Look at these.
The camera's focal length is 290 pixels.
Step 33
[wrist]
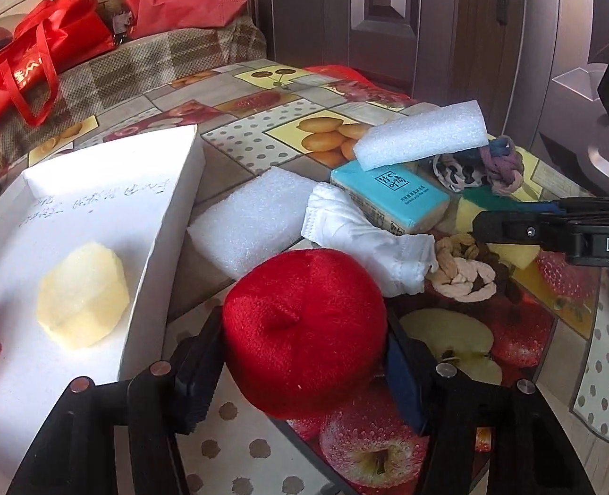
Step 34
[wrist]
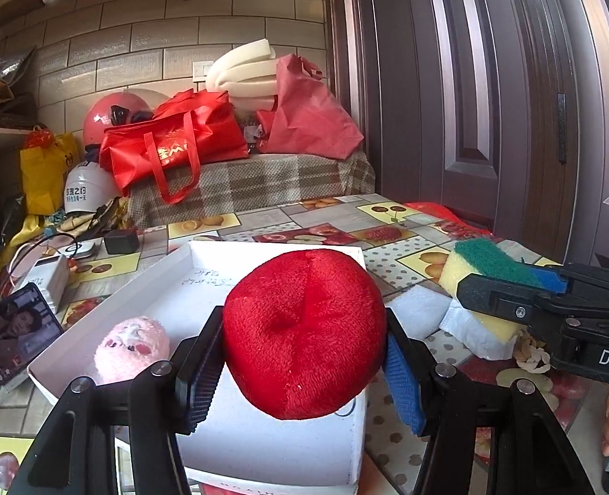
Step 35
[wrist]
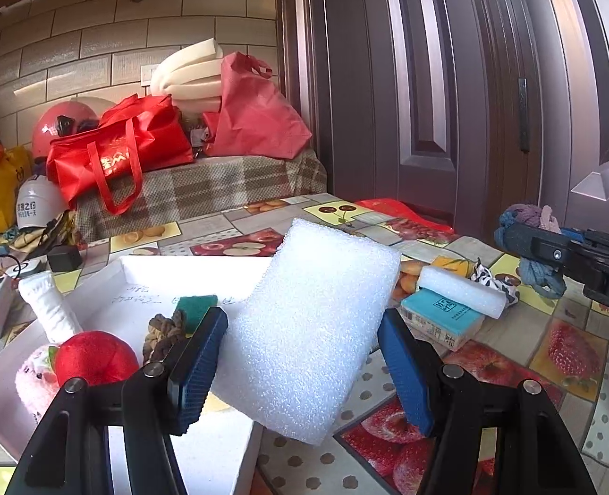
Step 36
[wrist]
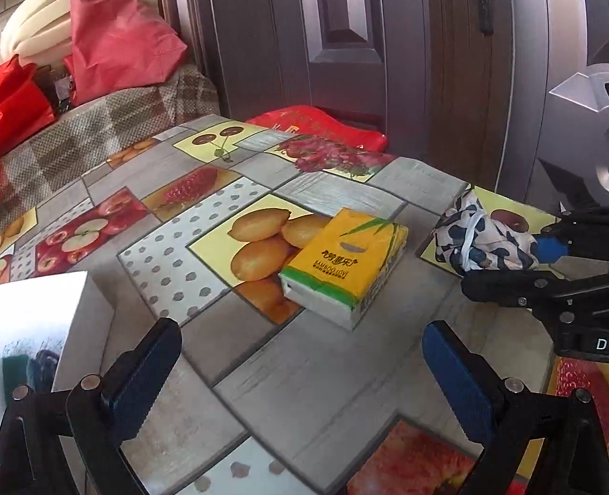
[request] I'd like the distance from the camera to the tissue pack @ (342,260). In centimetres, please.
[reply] 17.1 cm
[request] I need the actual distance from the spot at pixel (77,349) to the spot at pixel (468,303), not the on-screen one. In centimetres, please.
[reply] 24.6 cm
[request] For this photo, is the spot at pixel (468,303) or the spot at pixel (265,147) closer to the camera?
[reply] the spot at pixel (468,303)
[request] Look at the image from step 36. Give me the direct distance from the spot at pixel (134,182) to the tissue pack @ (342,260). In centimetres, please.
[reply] 33.7 cm
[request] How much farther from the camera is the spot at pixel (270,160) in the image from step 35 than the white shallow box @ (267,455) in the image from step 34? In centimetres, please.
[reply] 63.1 cm
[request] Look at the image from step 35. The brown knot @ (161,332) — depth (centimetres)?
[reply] 19.7 cm
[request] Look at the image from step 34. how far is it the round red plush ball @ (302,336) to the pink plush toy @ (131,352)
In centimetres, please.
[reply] 16.6 cm
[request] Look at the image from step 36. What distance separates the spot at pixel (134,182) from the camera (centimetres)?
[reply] 35.5 cm
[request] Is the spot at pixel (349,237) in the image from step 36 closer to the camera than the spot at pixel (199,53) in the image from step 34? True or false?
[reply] true
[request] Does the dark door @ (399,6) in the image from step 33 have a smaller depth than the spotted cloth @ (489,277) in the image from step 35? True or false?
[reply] false
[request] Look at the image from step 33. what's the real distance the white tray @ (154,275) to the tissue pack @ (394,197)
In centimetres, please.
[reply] 14.7 cm
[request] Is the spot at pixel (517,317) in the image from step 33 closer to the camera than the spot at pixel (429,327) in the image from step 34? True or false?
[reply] true
